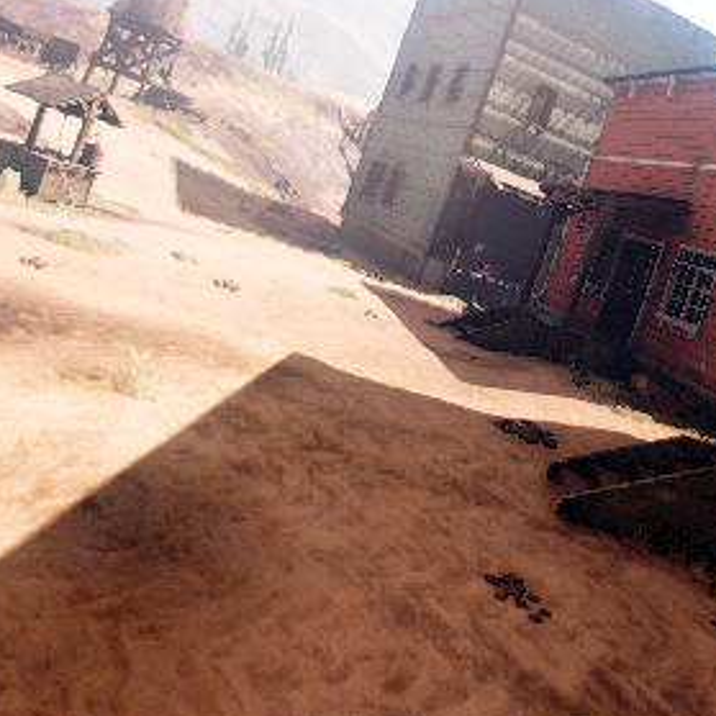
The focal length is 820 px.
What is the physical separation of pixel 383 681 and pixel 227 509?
173cm

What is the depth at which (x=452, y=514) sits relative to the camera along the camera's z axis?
7.15 meters

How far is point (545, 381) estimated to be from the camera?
45.2ft

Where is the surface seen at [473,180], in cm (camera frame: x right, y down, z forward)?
(355, -547, 2426)

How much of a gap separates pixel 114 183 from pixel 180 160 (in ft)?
27.5

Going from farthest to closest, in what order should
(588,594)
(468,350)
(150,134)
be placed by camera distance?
(150,134) → (468,350) → (588,594)

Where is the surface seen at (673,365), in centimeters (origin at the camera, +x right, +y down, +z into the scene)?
(597, 6, 1542)

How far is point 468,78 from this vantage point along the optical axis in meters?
24.6

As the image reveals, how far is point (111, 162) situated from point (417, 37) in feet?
40.5

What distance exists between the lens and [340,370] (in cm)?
1071

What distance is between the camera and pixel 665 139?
17283 mm

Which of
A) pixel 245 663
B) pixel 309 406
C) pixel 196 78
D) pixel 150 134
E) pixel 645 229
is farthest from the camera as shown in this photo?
pixel 196 78

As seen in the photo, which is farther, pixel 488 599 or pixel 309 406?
pixel 309 406

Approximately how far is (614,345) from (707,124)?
4.97 metres

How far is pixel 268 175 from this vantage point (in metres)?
39.6

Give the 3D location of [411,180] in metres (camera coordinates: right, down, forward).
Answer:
(1.82, -5.98, 26.61)

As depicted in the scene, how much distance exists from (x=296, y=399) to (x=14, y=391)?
2.98 m

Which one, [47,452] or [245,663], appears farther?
[47,452]

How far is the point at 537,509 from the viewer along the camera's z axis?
8003 millimetres

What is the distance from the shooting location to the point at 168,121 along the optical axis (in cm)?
3589

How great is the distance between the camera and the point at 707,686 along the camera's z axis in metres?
5.76

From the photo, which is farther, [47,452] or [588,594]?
[588,594]

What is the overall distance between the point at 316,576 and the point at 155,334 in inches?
187
